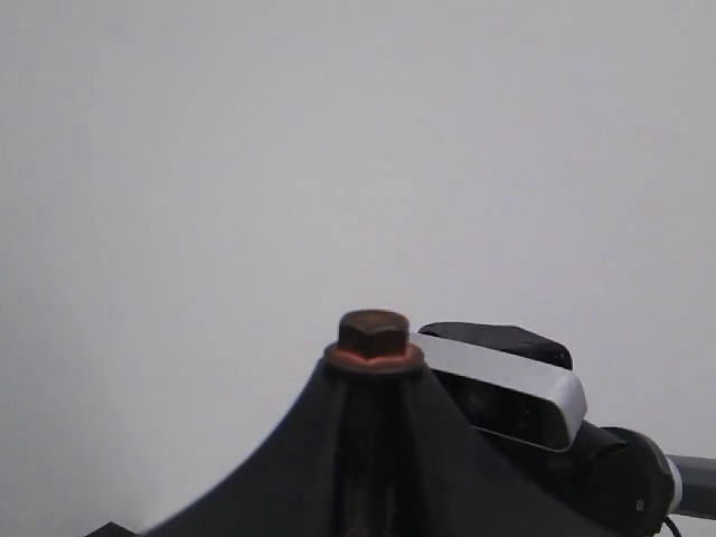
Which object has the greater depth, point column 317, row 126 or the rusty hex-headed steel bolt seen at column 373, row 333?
Point column 317, row 126.
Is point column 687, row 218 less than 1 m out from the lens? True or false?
True.
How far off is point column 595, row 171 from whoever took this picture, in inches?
23.2 in.
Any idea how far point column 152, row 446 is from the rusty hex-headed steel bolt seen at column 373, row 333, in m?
0.744 m.
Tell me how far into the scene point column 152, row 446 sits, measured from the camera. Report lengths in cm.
74.5 cm.
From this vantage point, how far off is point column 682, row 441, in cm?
58.1 cm.
